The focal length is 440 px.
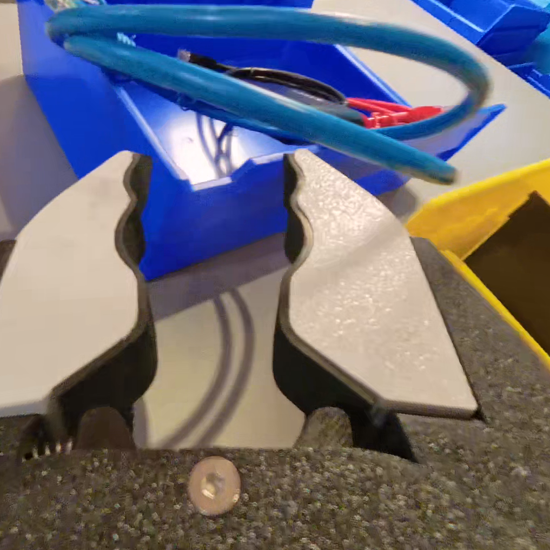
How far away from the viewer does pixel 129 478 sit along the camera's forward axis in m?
0.054

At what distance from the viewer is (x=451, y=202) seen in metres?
0.219

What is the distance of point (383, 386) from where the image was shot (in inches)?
2.81

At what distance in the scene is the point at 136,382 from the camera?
0.076 metres

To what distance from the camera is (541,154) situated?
0.558 metres

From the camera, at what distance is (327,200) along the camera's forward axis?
0.104 meters

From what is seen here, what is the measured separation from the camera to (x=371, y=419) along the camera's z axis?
7.1 centimetres

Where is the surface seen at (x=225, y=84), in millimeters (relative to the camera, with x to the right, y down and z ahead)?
(-11, -42, 89)

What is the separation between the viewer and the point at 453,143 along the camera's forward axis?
1.077ft

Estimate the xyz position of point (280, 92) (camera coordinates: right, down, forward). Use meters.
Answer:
(0.004, -0.132, 0.296)

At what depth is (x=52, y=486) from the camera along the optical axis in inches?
2.05
